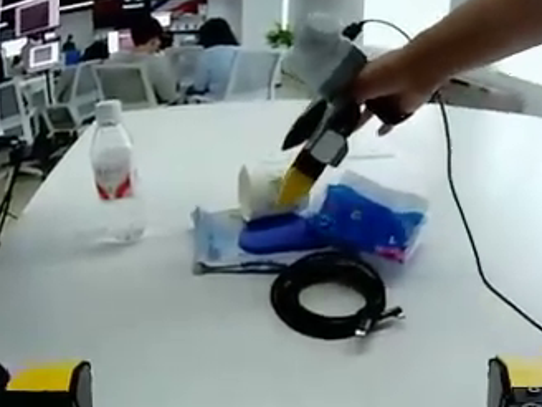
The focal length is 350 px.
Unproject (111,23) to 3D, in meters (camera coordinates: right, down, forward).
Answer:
(-1.542, -1.743, 2.818)

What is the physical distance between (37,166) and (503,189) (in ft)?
10.387

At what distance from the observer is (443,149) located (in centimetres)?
79.5

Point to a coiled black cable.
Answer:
(329,293)

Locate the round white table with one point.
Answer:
(212, 391)

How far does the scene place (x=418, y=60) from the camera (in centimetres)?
29.1

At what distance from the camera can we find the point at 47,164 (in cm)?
258.9

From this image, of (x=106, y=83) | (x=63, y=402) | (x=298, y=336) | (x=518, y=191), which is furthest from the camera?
(x=106, y=83)

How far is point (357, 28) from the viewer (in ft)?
1.093

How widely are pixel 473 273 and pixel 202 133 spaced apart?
0.687 metres

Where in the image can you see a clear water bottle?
[113,166]

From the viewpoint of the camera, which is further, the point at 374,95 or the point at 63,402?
the point at 374,95

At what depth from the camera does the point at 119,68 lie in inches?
78.49

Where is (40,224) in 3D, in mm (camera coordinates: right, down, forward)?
(-359, 28, 460)

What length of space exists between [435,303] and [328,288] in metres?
0.118

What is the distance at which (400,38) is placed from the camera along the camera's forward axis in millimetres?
3720

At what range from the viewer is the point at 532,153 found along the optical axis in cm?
86.4

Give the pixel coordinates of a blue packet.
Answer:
[369,215]

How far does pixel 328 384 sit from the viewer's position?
25.1cm

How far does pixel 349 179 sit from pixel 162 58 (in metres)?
2.003

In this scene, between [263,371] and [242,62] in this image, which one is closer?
[263,371]
